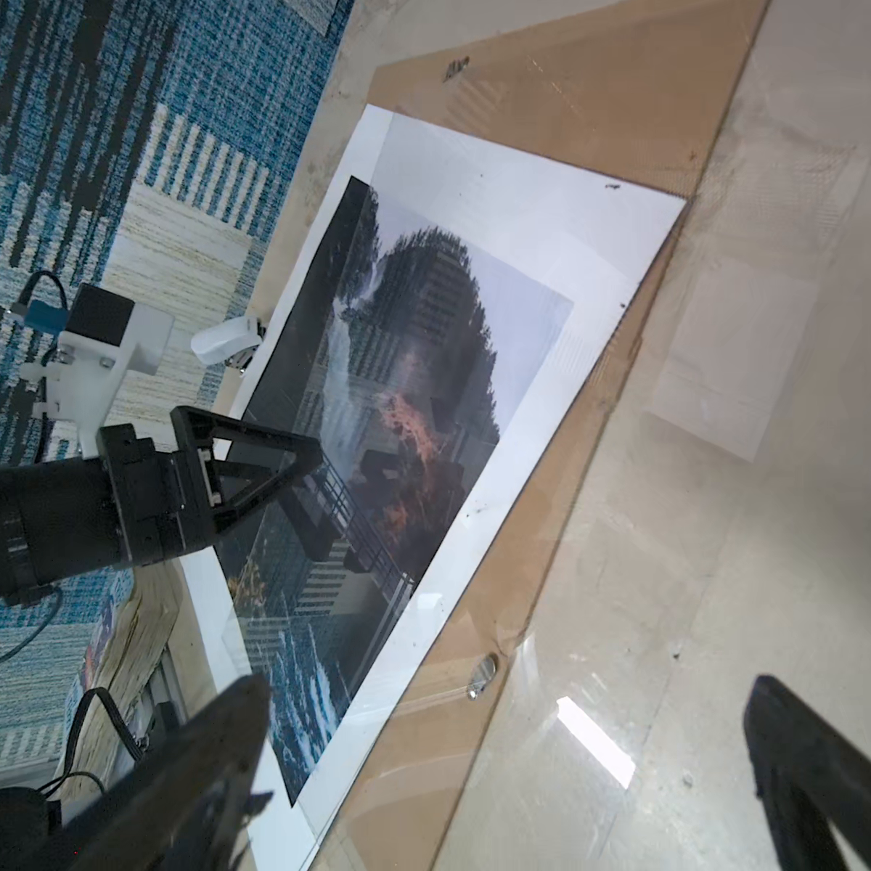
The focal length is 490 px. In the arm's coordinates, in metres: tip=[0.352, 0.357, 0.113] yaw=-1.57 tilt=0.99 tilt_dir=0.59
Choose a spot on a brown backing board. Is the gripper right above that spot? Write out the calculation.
Brown backing board: pixel (604, 88)
Going straight down, the gripper lands at: (681, 657)
Gap right in the picture ≈ -0.007 m
Gap up in the picture ≈ 0.228 m
Picture right, in the arm's axes = (cos(yaw), sin(yaw)) = (cos(-1.57), sin(-1.57)) = (0.001, -1.000)
Picture up, in the arm's axes = (-sin(yaw), cos(yaw)) = (1.000, 0.001)
Move = gap right × picture right + gap up × picture up = -0.007 × (0.001, -1.000) + 0.228 × (1.000, 0.001) = (0.228, 0.007) m
Target = tip + move = (0.352, 0.357) + (0.228, 0.007) = (0.580, 0.364) m
Distance to move = √(0.228² + 0.007²) = 0.228 m
Lined up (within 0.02 m)? 0.228 ≥ 0.02, so no
